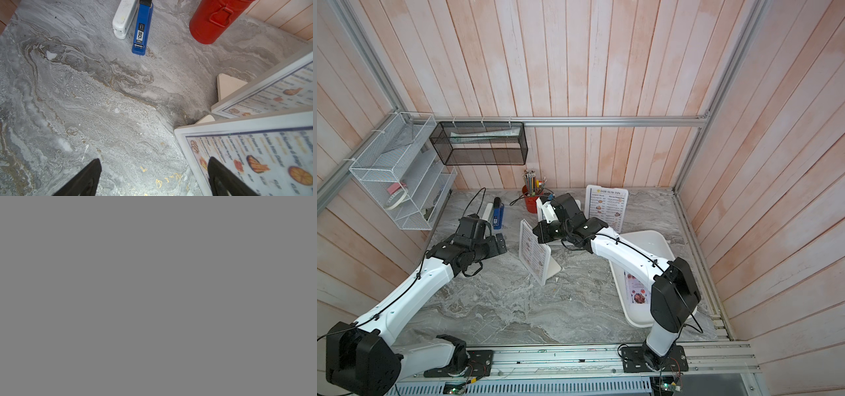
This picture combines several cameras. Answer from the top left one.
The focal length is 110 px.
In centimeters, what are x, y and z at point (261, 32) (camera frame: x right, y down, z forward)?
(34.7, -20.5, 35.3)

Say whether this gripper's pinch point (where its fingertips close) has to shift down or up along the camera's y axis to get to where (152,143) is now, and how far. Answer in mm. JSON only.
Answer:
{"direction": "down", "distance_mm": 37}

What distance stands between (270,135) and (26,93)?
37.5cm

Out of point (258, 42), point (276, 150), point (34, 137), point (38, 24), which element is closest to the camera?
point (276, 150)

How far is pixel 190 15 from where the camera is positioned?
1.032ft

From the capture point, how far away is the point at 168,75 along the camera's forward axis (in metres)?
0.272

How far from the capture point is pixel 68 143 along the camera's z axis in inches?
8.38

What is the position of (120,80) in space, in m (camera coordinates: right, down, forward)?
(-0.077, -0.042, 0.250)

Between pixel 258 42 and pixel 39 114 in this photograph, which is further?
pixel 258 42

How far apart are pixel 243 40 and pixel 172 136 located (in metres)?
0.349

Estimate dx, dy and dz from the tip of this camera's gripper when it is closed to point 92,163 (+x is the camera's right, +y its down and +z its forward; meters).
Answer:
(-0.049, -0.004, -0.008)

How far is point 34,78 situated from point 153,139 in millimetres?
271

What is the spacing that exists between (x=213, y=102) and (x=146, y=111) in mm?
174

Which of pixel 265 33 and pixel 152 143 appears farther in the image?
pixel 265 33

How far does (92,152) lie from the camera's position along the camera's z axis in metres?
0.217

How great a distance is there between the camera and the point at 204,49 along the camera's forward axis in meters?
0.303

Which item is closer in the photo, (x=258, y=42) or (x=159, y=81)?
(x=159, y=81)

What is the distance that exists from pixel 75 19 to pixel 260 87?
398 millimetres

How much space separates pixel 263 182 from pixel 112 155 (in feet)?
0.742

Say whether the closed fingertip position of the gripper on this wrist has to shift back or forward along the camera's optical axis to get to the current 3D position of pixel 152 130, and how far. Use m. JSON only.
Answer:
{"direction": "forward", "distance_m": 0.148}

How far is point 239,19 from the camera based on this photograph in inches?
13.60

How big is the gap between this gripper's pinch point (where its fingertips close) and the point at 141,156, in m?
0.150

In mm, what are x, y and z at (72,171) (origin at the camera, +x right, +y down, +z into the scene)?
(-152, 124, 206)

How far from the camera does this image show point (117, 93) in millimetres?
244

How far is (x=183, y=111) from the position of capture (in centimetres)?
26.3

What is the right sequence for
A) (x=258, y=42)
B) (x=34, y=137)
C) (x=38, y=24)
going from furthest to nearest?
(x=258, y=42)
(x=38, y=24)
(x=34, y=137)

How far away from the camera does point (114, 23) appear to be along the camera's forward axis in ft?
0.761
